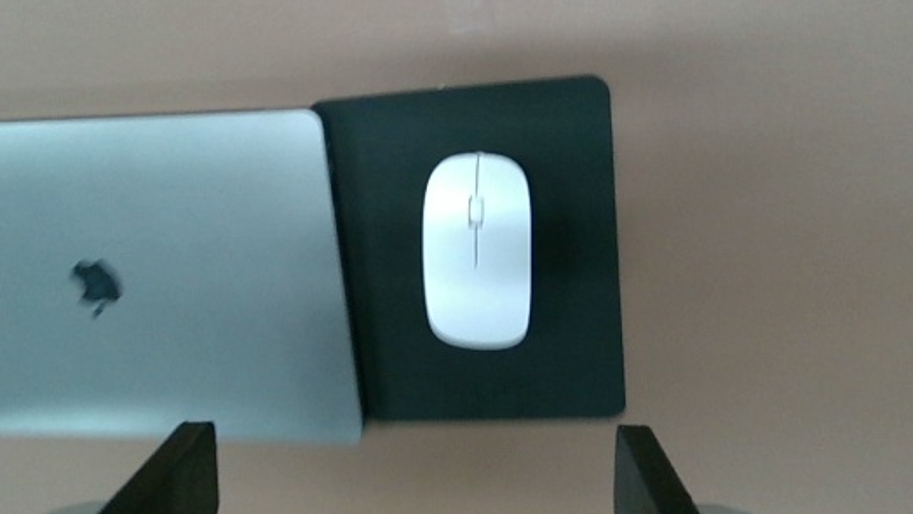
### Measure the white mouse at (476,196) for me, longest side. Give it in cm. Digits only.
11.2

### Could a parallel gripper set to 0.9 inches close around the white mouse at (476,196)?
No.

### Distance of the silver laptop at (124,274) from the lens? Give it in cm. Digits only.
39.7

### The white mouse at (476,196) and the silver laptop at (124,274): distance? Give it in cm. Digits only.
21.6

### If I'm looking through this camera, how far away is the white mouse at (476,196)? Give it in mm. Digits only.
357

